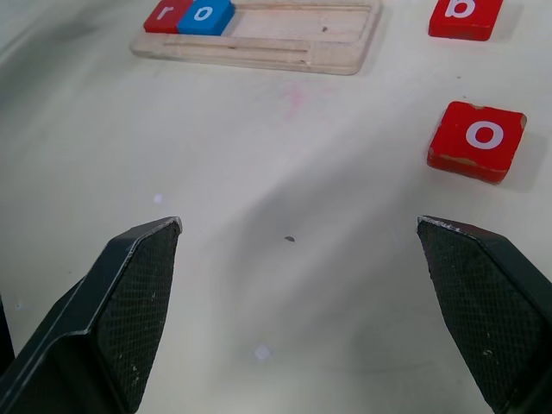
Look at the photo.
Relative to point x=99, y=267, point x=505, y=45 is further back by 9.0 cm.
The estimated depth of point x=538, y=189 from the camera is 12.5 cm.
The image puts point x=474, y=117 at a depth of 13.9 cm.
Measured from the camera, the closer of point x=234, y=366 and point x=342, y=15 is point x=234, y=366.
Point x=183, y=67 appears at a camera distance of 22.0 cm.
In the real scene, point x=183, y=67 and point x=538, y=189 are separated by 20.1 cm, point to point.
